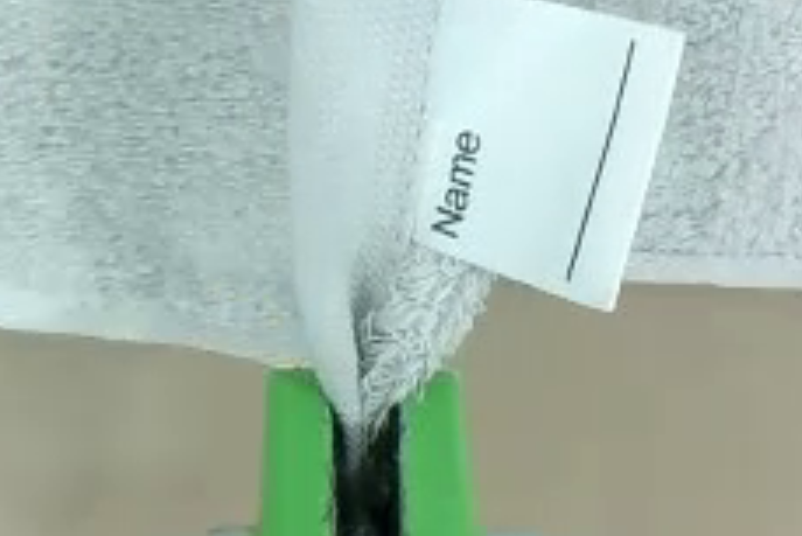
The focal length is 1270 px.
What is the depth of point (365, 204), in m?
0.143
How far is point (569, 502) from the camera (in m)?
0.242
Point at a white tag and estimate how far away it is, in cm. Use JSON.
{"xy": [548, 96], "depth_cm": 14.5}
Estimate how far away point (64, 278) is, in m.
0.220
